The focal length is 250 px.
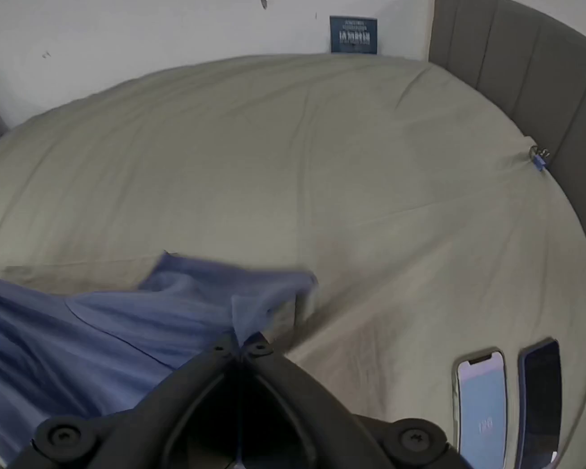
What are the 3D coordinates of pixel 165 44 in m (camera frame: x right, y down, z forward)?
(-0.438, -0.712, 0.684)

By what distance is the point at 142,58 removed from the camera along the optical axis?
0.707m

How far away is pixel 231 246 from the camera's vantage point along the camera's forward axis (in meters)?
0.276

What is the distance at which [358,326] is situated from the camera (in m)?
0.229

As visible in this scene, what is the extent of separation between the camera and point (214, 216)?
30.0cm

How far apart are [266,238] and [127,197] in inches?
8.96

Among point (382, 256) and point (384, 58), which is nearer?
point (382, 256)

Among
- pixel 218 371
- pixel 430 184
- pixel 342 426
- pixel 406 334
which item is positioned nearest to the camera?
pixel 342 426

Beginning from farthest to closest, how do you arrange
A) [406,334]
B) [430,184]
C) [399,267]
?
[430,184] > [399,267] > [406,334]

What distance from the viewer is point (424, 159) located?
342mm

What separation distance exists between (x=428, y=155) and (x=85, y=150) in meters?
0.669

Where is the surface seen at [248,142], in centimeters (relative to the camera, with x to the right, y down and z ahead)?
(-6.7, -14.6, 38.2)

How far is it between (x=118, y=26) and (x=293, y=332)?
3.702 ft

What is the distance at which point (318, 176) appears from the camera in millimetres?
332

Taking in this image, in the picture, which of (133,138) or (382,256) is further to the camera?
(133,138)

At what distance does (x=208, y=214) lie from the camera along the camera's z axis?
30.2 centimetres

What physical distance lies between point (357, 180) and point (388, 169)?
2.04 inches

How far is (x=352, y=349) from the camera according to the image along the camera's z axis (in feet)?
0.713

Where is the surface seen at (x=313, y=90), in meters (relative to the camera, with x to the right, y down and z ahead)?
(0.053, -0.304, 0.488)

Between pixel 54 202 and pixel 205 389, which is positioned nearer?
pixel 205 389

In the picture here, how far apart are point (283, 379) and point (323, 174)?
0.292m

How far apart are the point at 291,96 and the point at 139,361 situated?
0.513m

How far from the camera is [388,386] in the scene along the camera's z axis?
19.8 cm
